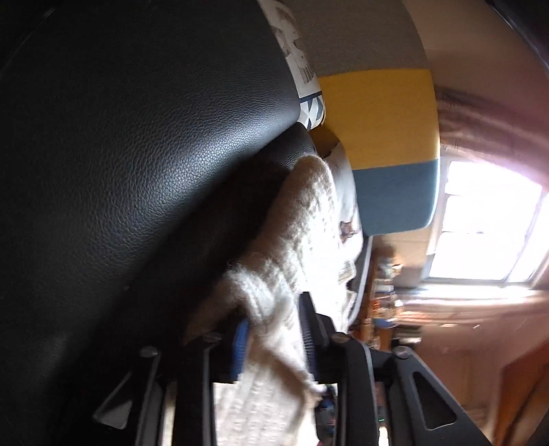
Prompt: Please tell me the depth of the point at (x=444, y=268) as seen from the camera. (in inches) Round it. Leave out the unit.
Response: 51

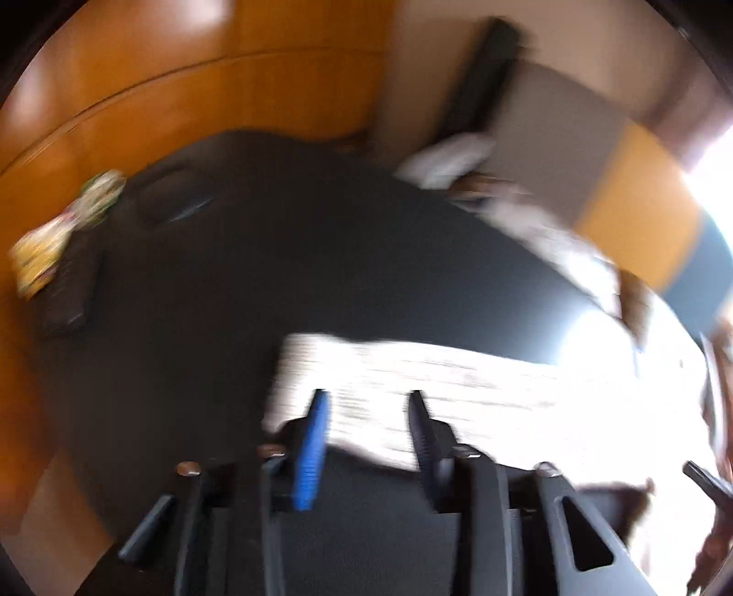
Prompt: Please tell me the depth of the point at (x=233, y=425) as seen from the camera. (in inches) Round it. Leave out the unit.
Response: 7

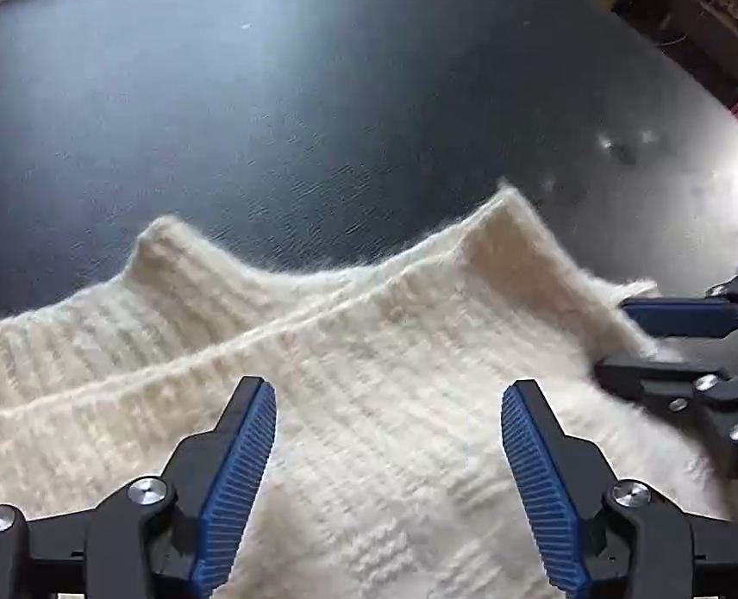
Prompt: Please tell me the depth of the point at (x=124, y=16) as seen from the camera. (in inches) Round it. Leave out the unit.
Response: 11

